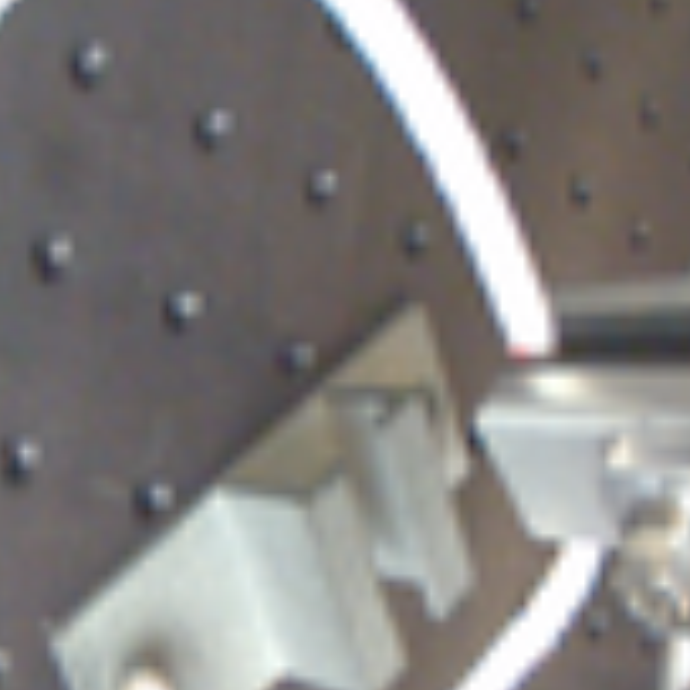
The camera depth at the surface at (461, 25) is 22.7 cm.
The camera depth at the surface at (218, 644) is 18.3 cm.
The camera depth at the surface at (65, 329) is 16.9 cm.
The camera depth at the surface at (684, 5) is 28.2 cm.
The camera depth at the surface at (684, 248) is 27.9 cm.
The camera depth at the surface at (380, 228) is 21.1 cm.
Along the camera's viewing axis, the surface at (177, 86) is 18.3 cm out.
The direct distance between the surface at (380, 228) and the surface at (684, 5) works out to 12.4 cm.
